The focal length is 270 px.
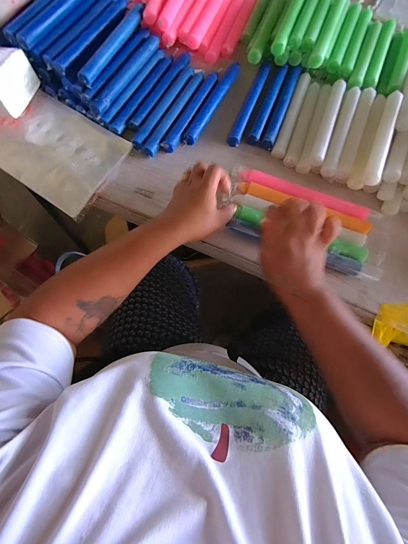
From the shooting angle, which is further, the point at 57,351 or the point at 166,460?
the point at 57,351

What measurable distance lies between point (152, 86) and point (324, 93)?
31.2 cm

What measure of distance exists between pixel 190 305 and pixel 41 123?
0.43 metres

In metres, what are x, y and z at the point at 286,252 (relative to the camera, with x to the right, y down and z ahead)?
(0.099, -0.025, 0.337)

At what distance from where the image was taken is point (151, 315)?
515mm

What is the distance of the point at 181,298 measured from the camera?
570 mm

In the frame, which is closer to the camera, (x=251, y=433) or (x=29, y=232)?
(x=251, y=433)

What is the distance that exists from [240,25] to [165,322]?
610mm

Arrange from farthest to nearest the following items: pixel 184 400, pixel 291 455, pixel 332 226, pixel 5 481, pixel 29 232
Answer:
1. pixel 29 232
2. pixel 332 226
3. pixel 184 400
4. pixel 291 455
5. pixel 5 481

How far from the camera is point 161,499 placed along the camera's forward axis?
18.0cm

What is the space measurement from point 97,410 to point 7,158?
0.42 m

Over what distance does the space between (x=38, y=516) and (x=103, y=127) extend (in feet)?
1.59

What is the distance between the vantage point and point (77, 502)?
0.16 metres

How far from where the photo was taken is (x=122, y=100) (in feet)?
1.44

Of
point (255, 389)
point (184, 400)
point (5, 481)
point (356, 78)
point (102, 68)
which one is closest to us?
point (5, 481)

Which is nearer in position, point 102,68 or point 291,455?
point 291,455

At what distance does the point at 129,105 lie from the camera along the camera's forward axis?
1.453 feet

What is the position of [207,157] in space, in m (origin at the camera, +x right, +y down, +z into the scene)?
(0.004, -0.194, 0.450)

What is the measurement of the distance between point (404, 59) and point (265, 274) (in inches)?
20.25

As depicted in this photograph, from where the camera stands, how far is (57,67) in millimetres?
414

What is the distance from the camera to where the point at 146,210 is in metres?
0.42

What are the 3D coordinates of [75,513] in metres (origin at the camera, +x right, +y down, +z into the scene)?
(-0.076, 0.141, 0.156)

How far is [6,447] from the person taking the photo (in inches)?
6.80
